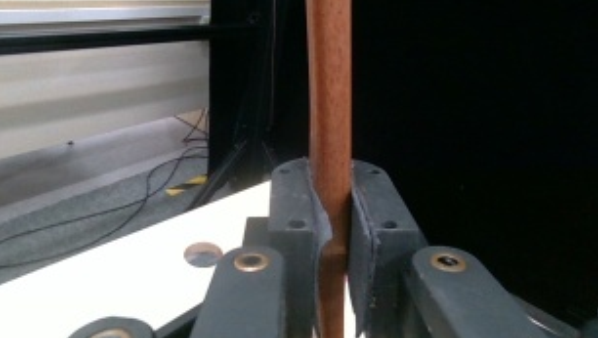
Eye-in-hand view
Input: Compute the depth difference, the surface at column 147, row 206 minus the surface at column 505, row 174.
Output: 0.46 m
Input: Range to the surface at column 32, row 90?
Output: 1.30 m
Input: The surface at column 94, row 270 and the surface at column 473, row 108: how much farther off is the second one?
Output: 0.71 m
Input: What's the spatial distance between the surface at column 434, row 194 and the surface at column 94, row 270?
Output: 1.07 m
